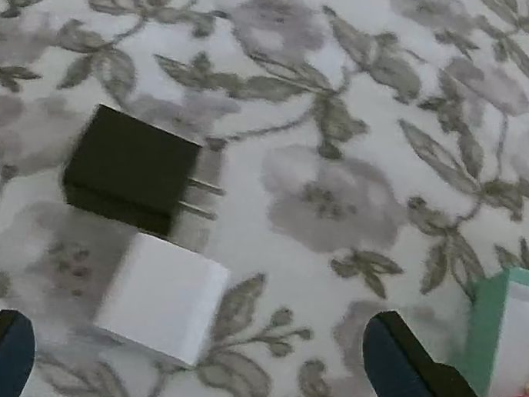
the white charger @ [161, 301]_width: 41 mm
depth reading for the white charger @ [161, 301]: 175 mm
